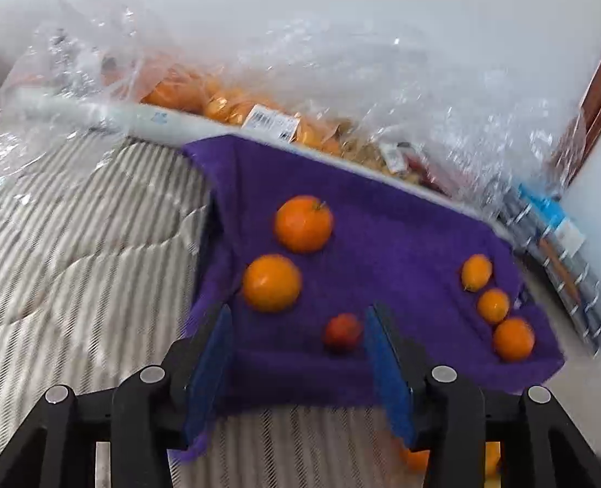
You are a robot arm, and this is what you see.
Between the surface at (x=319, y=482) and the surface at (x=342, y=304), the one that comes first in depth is the surface at (x=319, y=482).
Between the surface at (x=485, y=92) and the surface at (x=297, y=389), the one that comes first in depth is the surface at (x=297, y=389).
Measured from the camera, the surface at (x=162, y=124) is 10.8 inches away.
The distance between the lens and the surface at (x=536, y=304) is 11.2 inches.
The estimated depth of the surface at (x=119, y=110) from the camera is 10.2 inches.
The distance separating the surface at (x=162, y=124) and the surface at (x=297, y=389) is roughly 9.8 inches.
